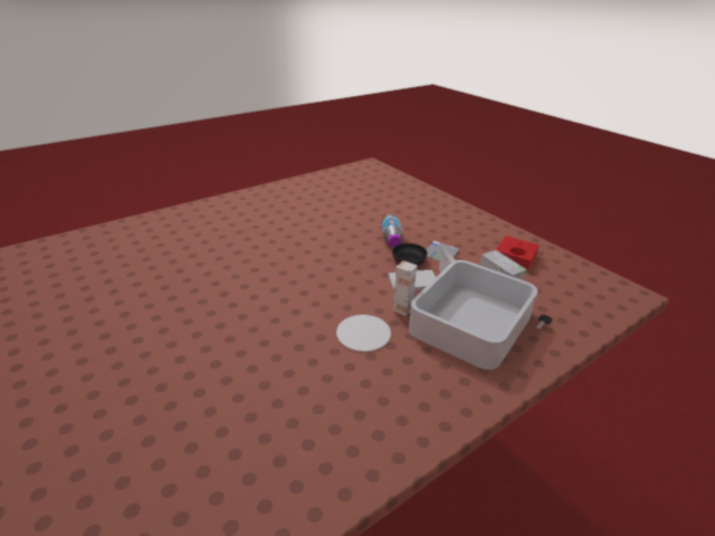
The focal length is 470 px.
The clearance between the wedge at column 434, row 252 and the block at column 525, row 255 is 8.2 cm.
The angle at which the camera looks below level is 33 deg.
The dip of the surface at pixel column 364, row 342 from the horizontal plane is 0 deg.
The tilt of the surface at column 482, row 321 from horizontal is 0 deg.
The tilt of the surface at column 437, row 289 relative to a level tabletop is 89 deg.
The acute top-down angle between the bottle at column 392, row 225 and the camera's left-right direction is 87 deg.
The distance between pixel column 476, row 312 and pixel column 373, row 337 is 22.3 cm.
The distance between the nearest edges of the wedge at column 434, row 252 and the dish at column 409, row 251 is 1.0 cm.
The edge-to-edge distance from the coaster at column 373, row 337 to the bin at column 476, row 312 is 3.6 cm.
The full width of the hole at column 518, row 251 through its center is 3.8 cm.
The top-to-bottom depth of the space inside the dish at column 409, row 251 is 2.2 cm.
